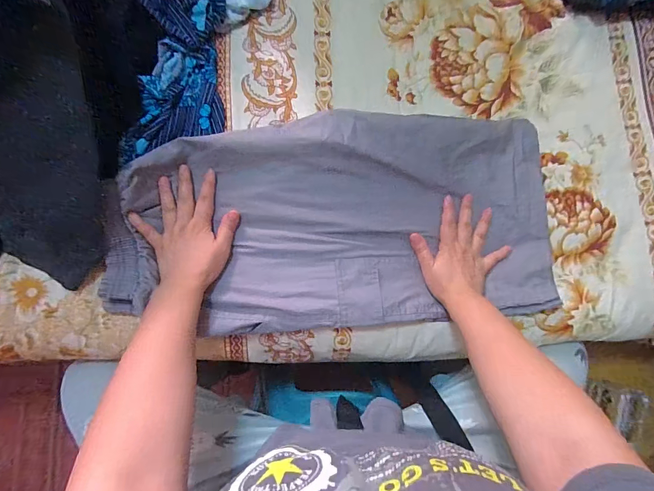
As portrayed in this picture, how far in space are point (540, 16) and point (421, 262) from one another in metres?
0.435

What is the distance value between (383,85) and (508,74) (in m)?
0.196

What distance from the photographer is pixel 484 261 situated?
51.0 cm

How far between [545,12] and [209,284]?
0.649m

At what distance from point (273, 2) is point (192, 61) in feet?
0.489

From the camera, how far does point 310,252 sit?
0.477 m

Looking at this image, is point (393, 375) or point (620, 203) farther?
point (393, 375)

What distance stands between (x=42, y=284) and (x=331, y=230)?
35.3cm

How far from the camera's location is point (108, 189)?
1.369 feet

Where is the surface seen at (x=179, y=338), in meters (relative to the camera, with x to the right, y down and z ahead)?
(-0.152, 0.095, 0.367)

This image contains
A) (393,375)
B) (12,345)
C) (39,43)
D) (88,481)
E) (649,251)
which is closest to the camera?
(88,481)

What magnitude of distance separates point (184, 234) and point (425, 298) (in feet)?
1.075

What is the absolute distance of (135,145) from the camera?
449 millimetres

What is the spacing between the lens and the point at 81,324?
0.435 metres

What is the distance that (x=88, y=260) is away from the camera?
16.87 inches

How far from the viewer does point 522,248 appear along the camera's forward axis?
511mm

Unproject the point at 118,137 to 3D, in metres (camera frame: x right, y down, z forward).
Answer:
(-0.252, -0.130, 0.432)

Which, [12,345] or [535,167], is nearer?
[12,345]

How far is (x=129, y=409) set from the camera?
1.014ft

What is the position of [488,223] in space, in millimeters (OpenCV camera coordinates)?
(231, -32, 512)

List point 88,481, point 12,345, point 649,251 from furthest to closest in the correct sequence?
point 649,251 > point 12,345 > point 88,481

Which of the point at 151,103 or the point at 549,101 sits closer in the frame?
the point at 151,103

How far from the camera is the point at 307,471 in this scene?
0.847 feet
